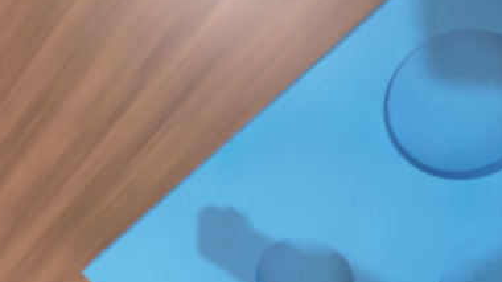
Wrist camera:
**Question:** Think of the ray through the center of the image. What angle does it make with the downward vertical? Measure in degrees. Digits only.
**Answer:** 22

